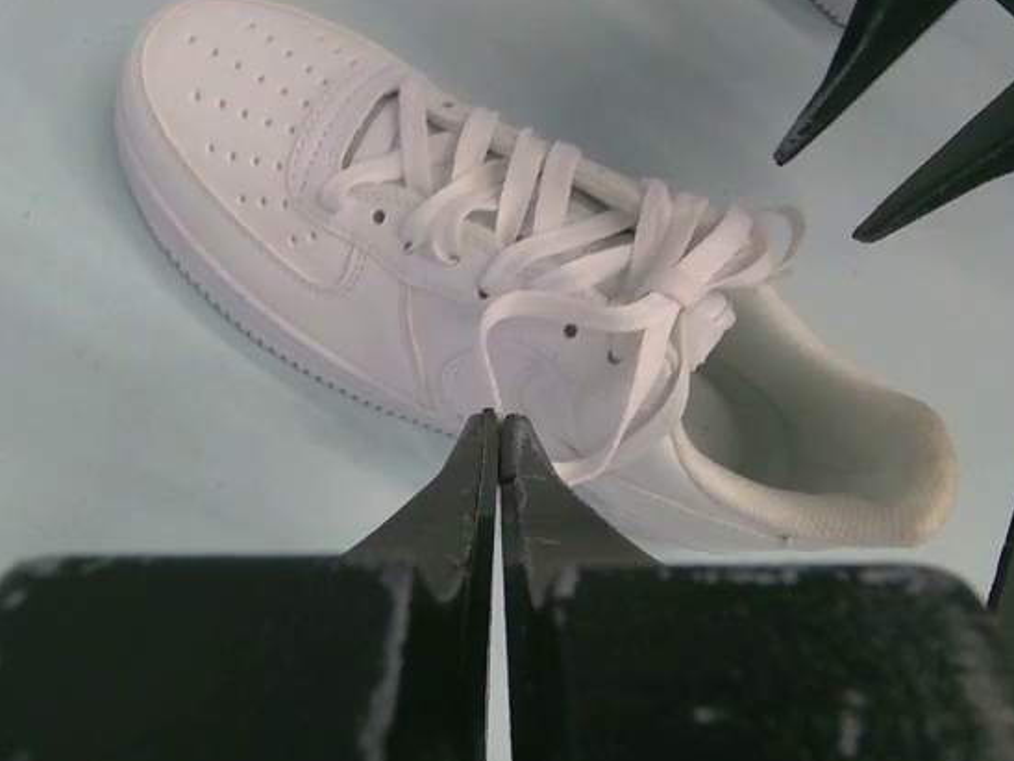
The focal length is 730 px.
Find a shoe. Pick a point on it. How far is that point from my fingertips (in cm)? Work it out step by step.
Where the fingertips would meet: at (498, 436), depth ≈ 14.9 cm
Shoe: at (441, 261), depth ≈ 19.9 cm
Ahead = object depth − fingertip depth = 19.9 − 14.9 = 5.0 cm
Right of the fingertips ≈ -1.6 cm
Down from the fingertips ≈ -4.2 cm
Straight-line distance = √(ahead² + right² + down²) = √(5.0² + (-1.6)² + (-4.2)²) = 6.7 cm
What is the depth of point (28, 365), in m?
0.235
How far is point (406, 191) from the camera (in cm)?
20.3
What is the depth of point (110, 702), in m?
0.031
